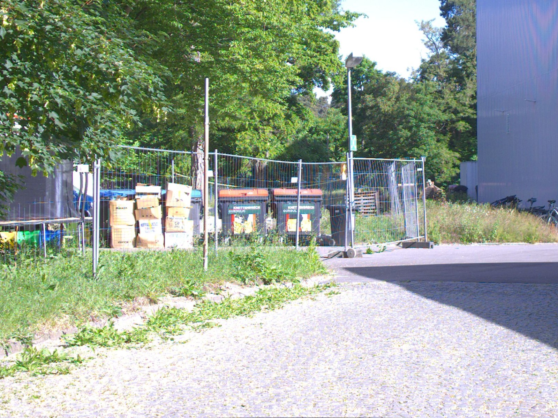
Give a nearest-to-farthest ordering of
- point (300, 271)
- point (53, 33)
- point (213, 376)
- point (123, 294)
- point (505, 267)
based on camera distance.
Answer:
1. point (213, 376)
2. point (53, 33)
3. point (123, 294)
4. point (300, 271)
5. point (505, 267)

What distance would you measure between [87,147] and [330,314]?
3393 mm

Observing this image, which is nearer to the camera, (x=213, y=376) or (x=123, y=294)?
(x=213, y=376)

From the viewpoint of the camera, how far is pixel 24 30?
11.7 meters

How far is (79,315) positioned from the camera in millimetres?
12481

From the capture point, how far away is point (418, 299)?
15541 millimetres

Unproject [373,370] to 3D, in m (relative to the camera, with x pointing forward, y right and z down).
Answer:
(9.52, 0.75, 1.28)

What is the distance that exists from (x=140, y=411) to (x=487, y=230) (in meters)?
23.7

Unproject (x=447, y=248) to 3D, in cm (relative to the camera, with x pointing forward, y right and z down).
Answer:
(2686, 380, 88)

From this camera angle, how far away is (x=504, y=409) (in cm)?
802

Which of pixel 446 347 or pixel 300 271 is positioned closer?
pixel 446 347

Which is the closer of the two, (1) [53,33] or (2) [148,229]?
(1) [53,33]

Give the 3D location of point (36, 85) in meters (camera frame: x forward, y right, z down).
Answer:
(12.22, -2.47, -1.26)

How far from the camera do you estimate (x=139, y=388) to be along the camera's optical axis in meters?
8.85

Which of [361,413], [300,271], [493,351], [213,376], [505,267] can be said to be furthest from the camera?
[505,267]

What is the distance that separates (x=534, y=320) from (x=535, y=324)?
0.40 metres

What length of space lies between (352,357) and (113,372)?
7.04ft

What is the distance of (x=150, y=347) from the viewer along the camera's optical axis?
433 inches

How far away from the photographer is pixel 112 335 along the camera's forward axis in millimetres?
11773

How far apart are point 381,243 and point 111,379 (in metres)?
16.6

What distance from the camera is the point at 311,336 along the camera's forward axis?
11888 mm

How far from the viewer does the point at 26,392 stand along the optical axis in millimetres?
8690

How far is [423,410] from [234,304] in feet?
23.9
